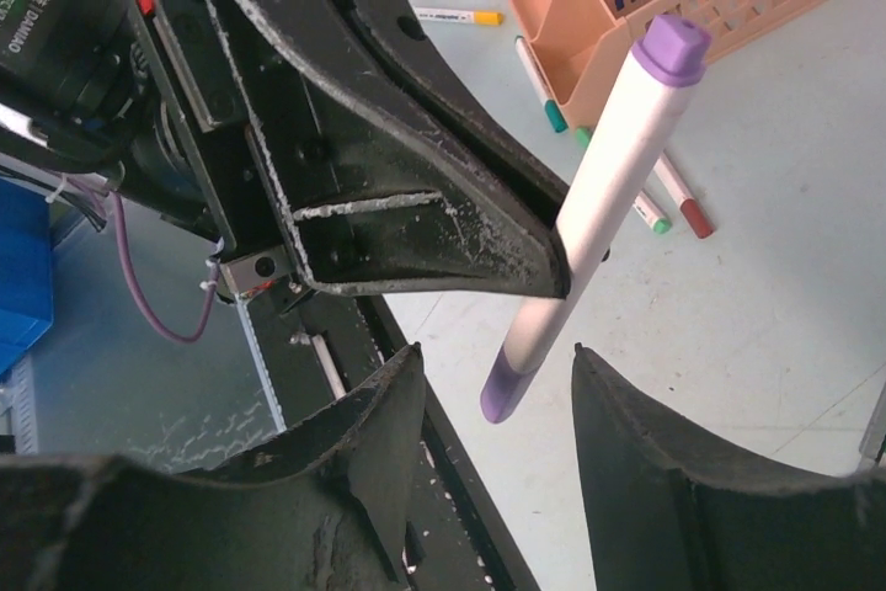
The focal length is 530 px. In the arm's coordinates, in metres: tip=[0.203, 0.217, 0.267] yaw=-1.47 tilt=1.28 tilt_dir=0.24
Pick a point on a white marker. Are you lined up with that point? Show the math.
White marker: pixel (662, 68)
Spot straight below the gripper: (497, 355)
Gap right in the picture ~ 0.057 m
Gap up in the picture ~ 0.025 m
Picture right, in the arm's axes = (cos(yaw), sin(yaw)) = (cos(-1.47), sin(-1.47)) = (0.101, -0.995)
Picture up, in the arm's axes = (-sin(yaw), cos(yaw)) = (0.995, 0.101)
Move = gap right * picture right + gap up * picture up = 0.057 * (0.101, -0.995) + 0.025 * (0.995, 0.101) = (0.031, -0.054) m
New position = tip + move = (0.203, 0.217) + (0.031, -0.054) = (0.234, 0.163) m
Length of the move = sqrt(0.031**2 + (-0.054)**2) = 0.062 m
Lined up (within 0.02 m)? 0.062 >= 0.02, so no
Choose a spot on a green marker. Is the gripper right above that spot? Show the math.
Green marker: pixel (660, 222)
Spot straight below the gripper: (497, 355)
Gap right in the picture ~ 0.027 m
Gap up in the picture ~ 0.156 m
Picture right, in the arm's axes = (cos(yaw), sin(yaw)) = (cos(-1.47), sin(-1.47)) = (0.101, -0.995)
Picture up, in the arm's axes = (-sin(yaw), cos(yaw)) = (0.995, 0.101)
Move = gap right * picture right + gap up * picture up = 0.027 * (0.101, -0.995) + 0.156 * (0.995, 0.101) = (0.158, -0.011) m
New position = tip + move = (0.203, 0.217) + (0.158, -0.011) = (0.361, 0.206) m
Length of the move = sqrt(0.158**2 + (-0.011)**2) = 0.158 m
Lined up (within 0.02 m)? 0.158 >= 0.02, so no
